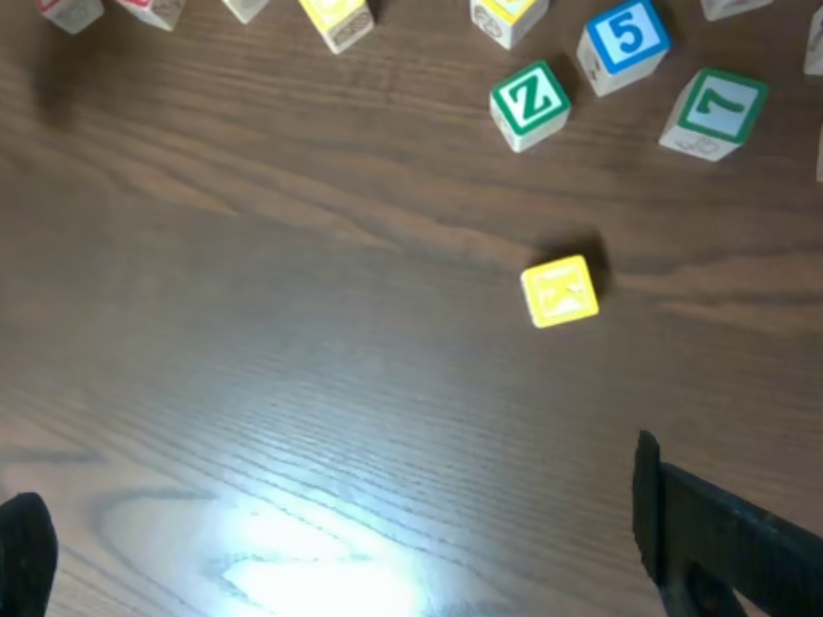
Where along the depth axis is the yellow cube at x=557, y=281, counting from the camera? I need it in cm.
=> 29
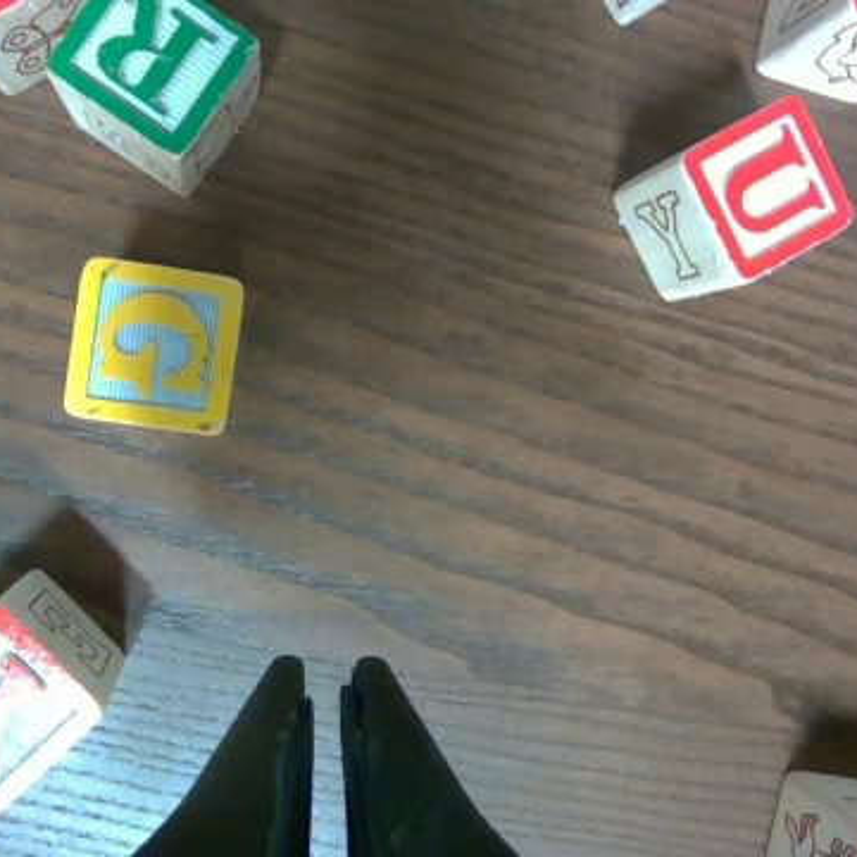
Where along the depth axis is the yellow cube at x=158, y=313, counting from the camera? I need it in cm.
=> 14
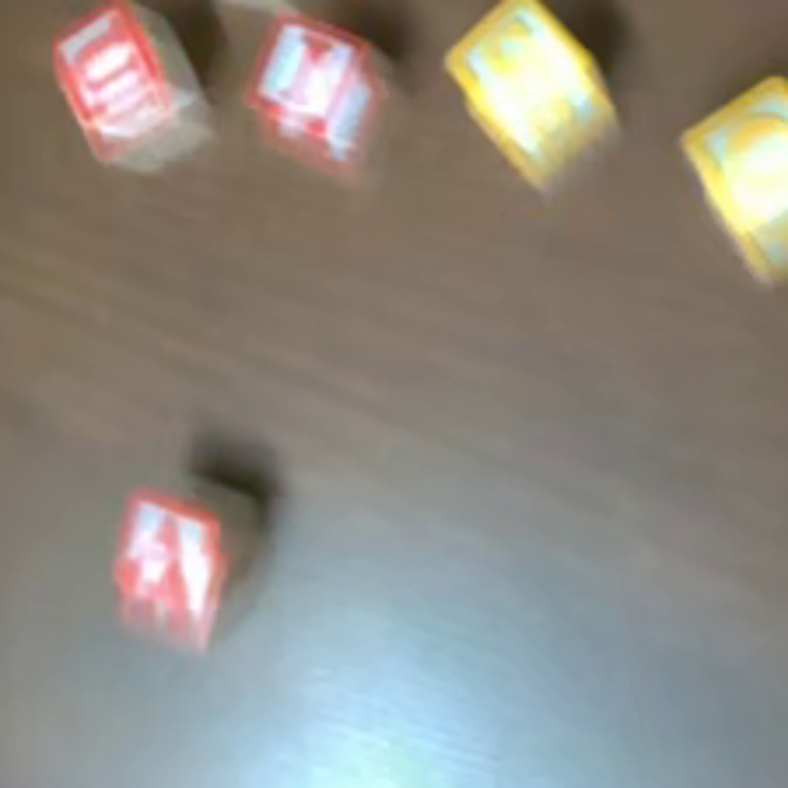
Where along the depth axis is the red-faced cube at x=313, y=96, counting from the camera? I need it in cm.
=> 32
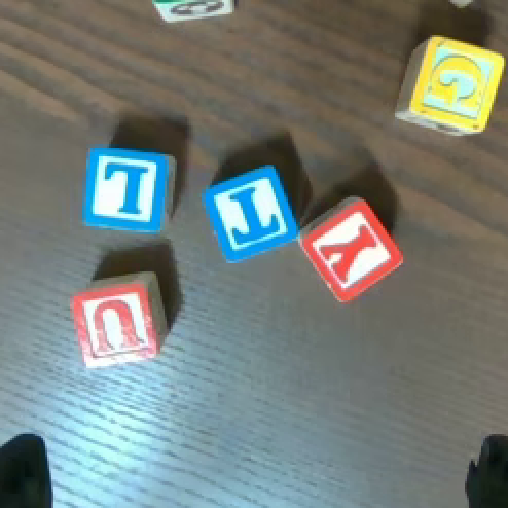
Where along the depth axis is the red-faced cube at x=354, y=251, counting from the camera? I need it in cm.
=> 26
